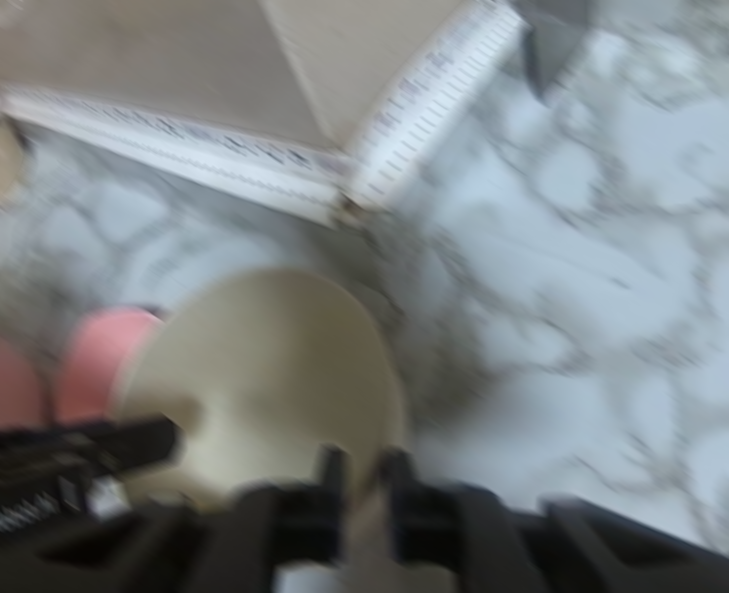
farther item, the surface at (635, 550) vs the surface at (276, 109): surface at (276, 109)
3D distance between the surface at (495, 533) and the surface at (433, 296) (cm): 17.0
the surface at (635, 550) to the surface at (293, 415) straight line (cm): 12.9
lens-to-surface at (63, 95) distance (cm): 32.2
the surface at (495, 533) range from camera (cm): 7.7
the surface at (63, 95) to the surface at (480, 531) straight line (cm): 38.0
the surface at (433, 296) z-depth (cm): 24.2
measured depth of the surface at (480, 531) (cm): 7.8
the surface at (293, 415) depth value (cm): 18.0
